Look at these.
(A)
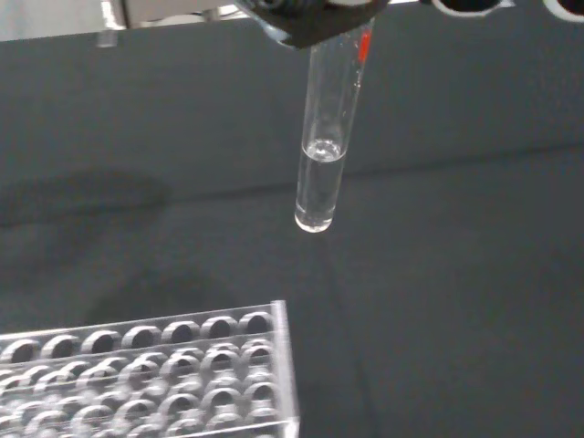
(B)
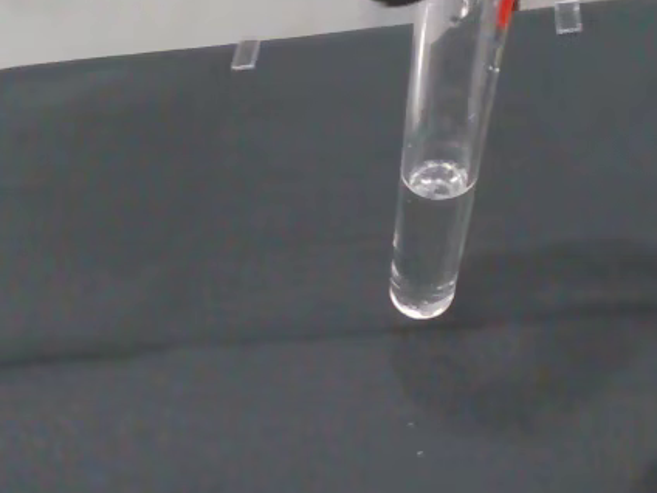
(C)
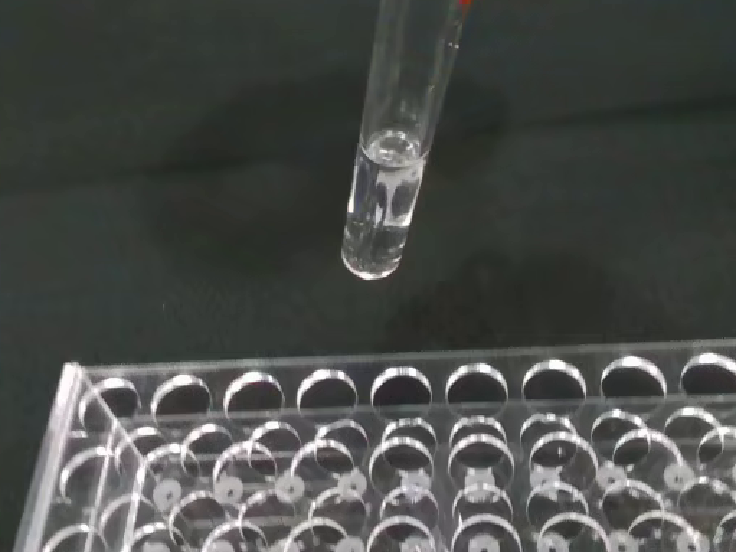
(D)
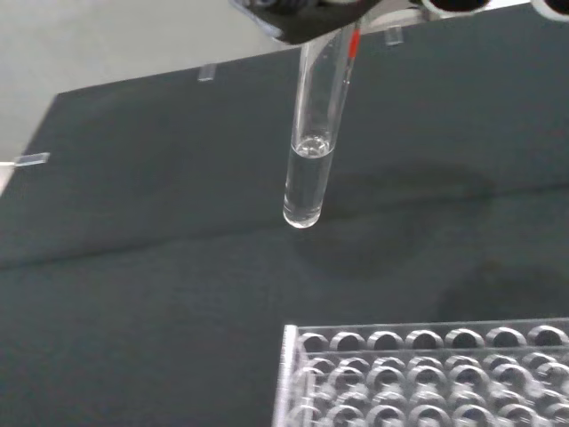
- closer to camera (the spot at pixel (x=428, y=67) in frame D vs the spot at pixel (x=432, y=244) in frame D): The spot at pixel (x=432, y=244) in frame D.
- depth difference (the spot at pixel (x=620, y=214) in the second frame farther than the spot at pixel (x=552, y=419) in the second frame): 9.9 cm.
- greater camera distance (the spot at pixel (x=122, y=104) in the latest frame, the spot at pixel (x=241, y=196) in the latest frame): The spot at pixel (x=122, y=104) in the latest frame.
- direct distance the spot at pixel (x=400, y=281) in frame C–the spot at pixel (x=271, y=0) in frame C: 23.1 cm.
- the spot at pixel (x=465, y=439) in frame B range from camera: 47.1 cm.
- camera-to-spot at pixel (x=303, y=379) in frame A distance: 40.8 cm.
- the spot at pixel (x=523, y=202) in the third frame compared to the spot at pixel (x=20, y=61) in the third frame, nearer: The spot at pixel (x=523, y=202) in the third frame.
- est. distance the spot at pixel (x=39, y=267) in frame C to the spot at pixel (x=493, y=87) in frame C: 24.6 cm.
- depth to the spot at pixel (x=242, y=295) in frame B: 57.9 cm.
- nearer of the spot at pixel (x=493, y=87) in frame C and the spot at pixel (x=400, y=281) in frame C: The spot at pixel (x=400, y=281) in frame C.
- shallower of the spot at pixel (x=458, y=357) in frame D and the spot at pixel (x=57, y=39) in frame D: The spot at pixel (x=458, y=357) in frame D.
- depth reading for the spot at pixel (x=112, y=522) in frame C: 30.9 cm.
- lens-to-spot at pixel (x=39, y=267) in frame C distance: 42.1 cm.
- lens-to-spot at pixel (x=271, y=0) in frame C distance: 53.2 cm.
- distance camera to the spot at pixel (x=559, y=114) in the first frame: 63.6 cm.
